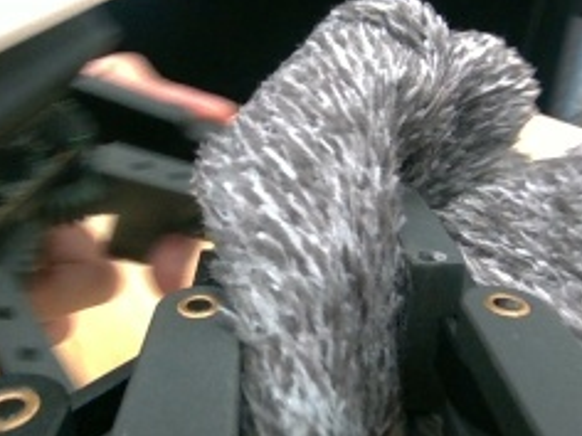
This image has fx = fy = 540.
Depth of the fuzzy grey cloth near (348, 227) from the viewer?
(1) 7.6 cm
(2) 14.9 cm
1
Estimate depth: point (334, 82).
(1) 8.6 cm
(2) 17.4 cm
1
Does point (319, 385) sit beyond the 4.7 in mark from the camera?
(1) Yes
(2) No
2
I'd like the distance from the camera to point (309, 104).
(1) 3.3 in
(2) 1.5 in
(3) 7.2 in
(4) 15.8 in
1
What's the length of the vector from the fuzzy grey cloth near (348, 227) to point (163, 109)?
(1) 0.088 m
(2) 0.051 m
1
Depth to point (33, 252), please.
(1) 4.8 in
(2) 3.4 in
1
